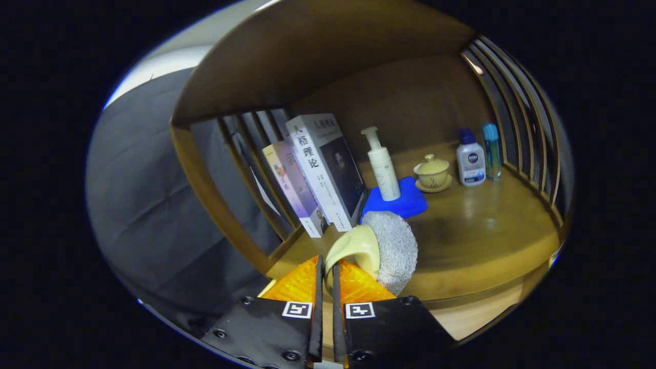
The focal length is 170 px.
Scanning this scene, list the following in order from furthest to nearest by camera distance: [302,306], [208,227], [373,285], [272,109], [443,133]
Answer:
1. [208,227]
2. [272,109]
3. [443,133]
4. [373,285]
5. [302,306]

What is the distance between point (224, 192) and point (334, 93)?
2.492 ft

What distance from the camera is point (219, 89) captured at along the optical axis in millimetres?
170

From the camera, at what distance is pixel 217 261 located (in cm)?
61.3

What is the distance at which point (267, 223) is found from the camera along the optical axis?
2.734 feet

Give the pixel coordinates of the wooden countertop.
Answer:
[487,230]

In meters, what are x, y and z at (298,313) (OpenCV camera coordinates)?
(-0.016, 0.066, 0.057)

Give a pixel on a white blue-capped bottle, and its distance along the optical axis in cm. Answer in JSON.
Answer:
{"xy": [470, 159], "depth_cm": 24.4}

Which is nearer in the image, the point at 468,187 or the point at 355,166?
the point at 468,187

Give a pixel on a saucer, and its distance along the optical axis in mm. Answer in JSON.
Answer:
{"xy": [435, 189], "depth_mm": 306}

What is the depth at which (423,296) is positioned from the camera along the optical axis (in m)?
0.134

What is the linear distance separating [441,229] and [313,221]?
23.5 centimetres

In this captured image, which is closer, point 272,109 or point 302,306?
point 302,306

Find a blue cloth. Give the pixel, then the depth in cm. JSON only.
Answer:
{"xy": [408, 204], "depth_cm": 29.0}

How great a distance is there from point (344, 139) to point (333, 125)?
0.157 feet

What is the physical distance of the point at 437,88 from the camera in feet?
0.861

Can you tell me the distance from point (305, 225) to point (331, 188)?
10.8 centimetres

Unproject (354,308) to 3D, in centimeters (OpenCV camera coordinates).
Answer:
(1.1, 6.6, 6.3)

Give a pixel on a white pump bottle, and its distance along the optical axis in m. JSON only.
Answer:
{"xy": [384, 166], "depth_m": 0.319}

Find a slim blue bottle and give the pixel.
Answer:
[492, 151]

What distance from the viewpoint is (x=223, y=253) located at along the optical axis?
0.651 meters

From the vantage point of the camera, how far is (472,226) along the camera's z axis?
0.187 metres

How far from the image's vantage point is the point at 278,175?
11.76 inches
